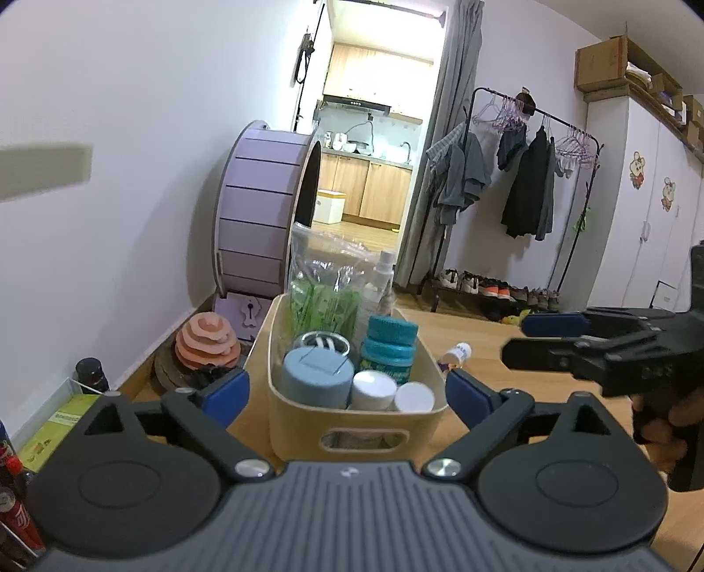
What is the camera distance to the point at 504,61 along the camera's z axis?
170.5 cm

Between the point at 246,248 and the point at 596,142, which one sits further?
the point at 596,142

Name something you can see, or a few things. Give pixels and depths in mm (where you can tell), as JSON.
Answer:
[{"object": "blue-grey round container", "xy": [318, 378], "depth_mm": 211}, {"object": "small white bottle", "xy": [457, 352], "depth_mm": 402}, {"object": "clear spray bottle", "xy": [380, 286]}, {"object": "teal-capped bottle", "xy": [390, 347], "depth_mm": 267}, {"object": "cream bin", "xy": [281, 414], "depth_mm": 203}, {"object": "wooden desk", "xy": [492, 347], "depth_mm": 495}]

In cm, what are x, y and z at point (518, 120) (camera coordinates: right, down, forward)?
(104.6, -107.5, 161.6)

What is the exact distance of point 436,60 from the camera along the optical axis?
1879 mm

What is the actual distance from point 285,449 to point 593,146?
2577 mm

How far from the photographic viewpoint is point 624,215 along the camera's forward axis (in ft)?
5.094

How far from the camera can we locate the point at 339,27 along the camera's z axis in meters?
2.740

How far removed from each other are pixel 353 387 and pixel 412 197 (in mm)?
2030

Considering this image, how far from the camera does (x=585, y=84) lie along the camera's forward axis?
62.12 inches

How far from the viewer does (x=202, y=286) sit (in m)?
1.362

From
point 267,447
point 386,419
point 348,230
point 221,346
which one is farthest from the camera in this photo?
point 348,230

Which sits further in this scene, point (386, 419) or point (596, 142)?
point (596, 142)

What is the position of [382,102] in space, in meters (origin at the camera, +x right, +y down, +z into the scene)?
(0.401, -2.258, 3.355)

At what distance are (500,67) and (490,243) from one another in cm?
131.9

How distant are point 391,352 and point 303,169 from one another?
93.0 centimetres

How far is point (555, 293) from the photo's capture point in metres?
2.054

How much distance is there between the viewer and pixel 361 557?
37 mm
